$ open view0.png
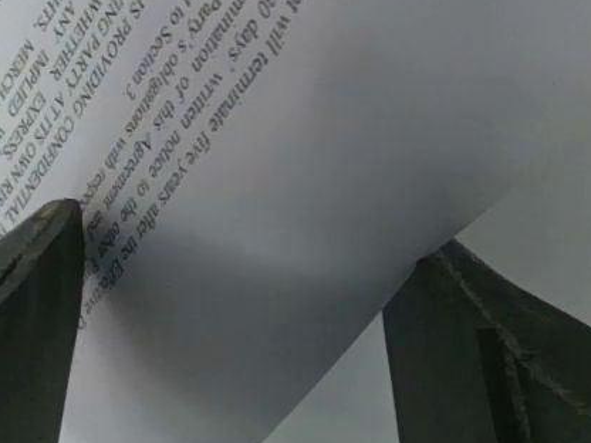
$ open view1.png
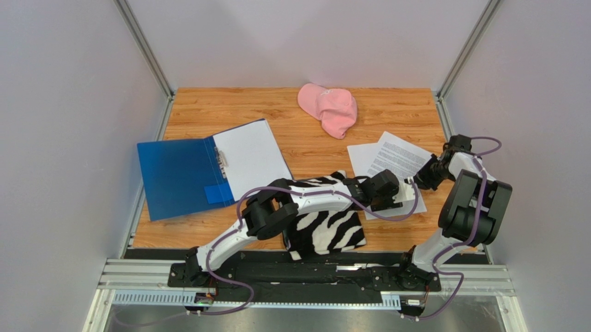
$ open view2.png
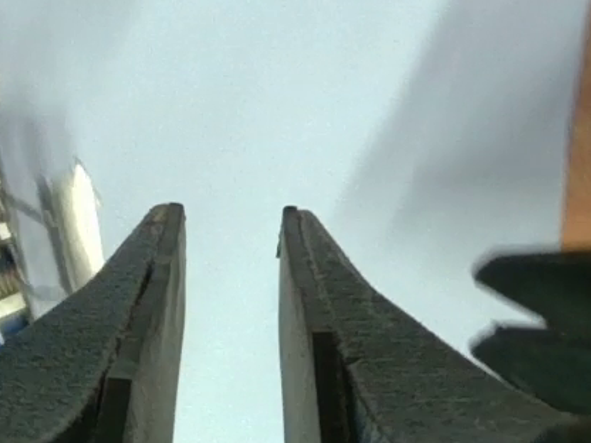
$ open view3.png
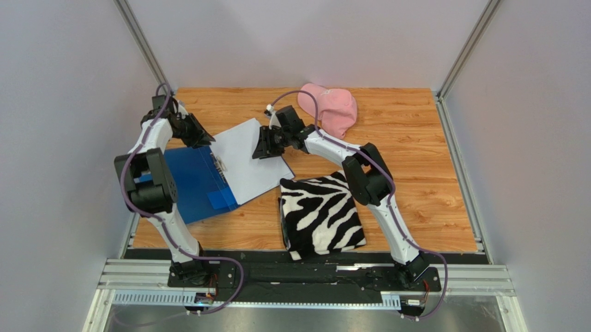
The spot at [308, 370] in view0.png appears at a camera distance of 16.1 centimetres.
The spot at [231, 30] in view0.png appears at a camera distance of 14.0 centimetres.
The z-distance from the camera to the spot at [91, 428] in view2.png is 6.8 centimetres.
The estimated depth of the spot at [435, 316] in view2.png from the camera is 38.1 centimetres.
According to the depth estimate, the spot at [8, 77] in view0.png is 17.1 centimetres from the camera.
